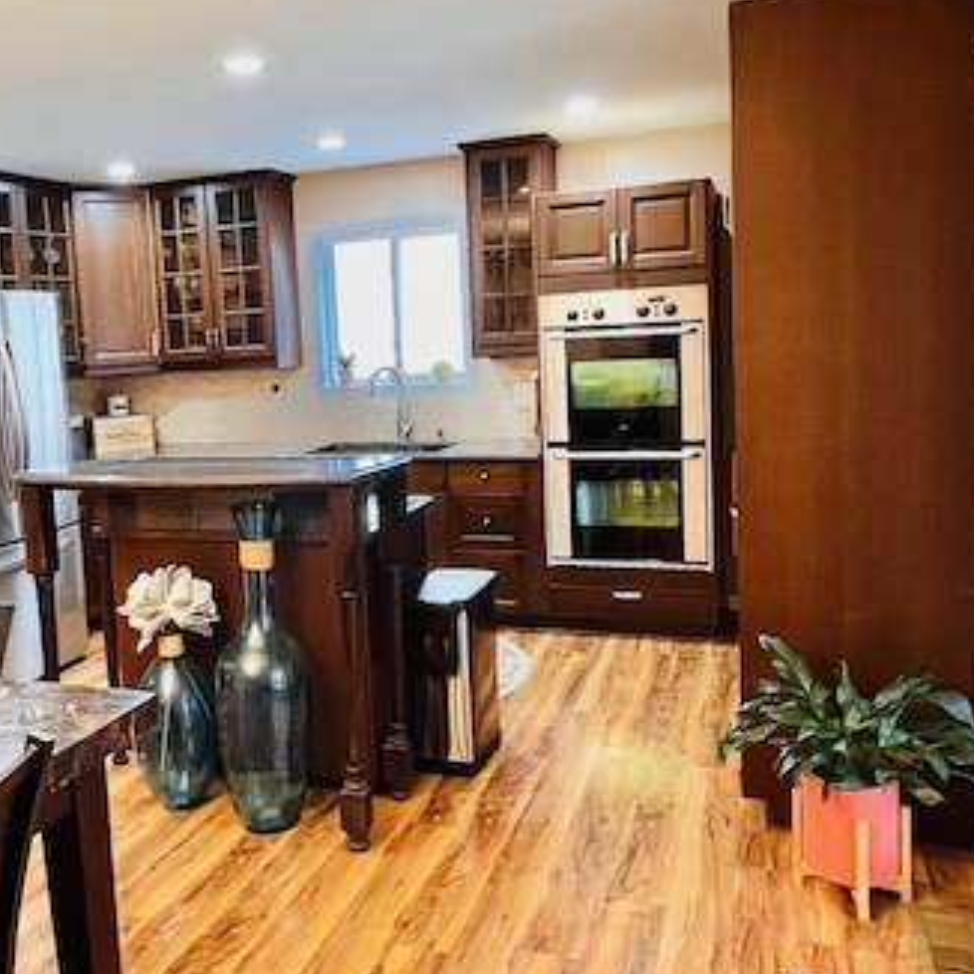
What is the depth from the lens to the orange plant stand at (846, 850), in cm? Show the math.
Edges: (863, 788), (863, 922)
True size across the line of sight ≈ 33.4 cm
Apparent size = 922 - 788 = 134 px
Focal length ≈ 1120 px
Depth = focal length × true size / apparent size = 1120 × 33.4 / 134 = 279.2 cm
